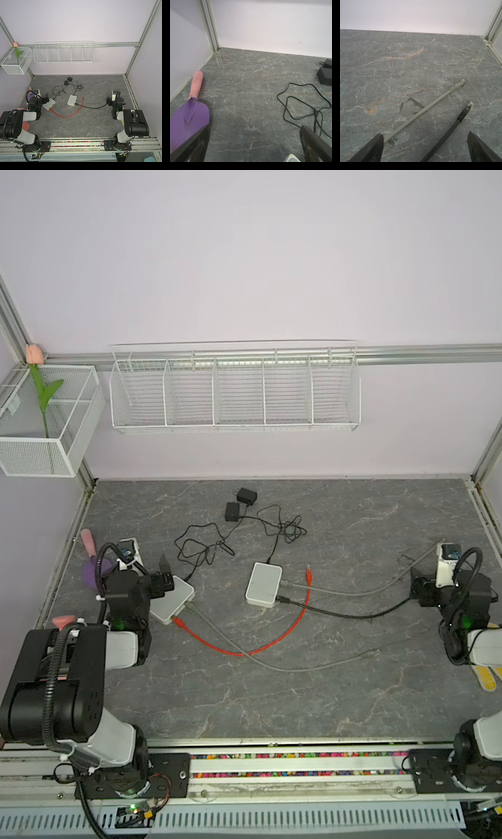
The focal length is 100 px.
To line the gripper up with the grey plug at (458, 85), it needs to move 7.3 centimeters right.
The Euclidean distance from the gripper fingertips to the black plug at (465, 110) is 10.7 centimeters.
Along the tool axis, the grey plug at (458, 85) sits beyond the tool tip by 12.4 centimeters.
